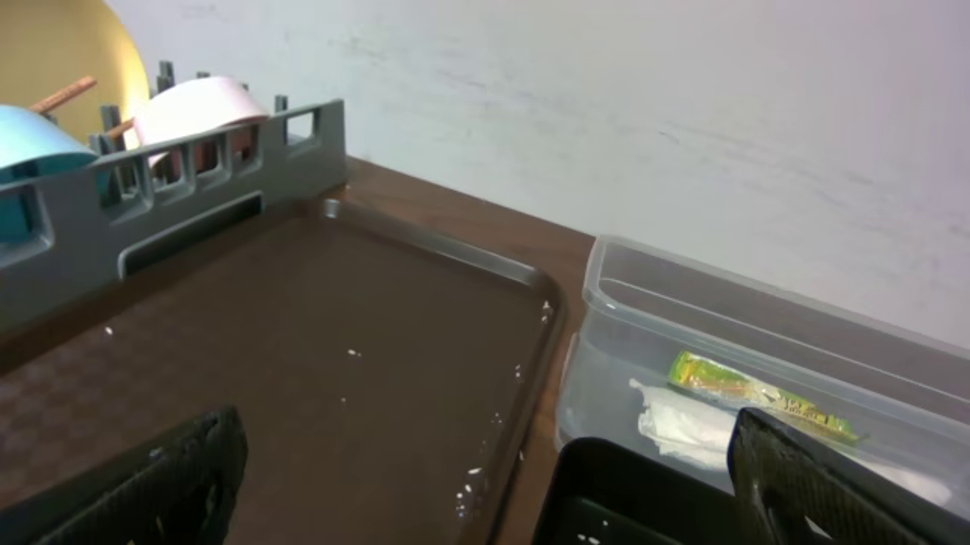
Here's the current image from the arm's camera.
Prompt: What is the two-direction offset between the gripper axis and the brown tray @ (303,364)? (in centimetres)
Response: Shift 12 centimetres left and 12 centimetres down.

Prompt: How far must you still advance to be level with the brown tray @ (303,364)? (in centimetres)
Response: 20 centimetres.

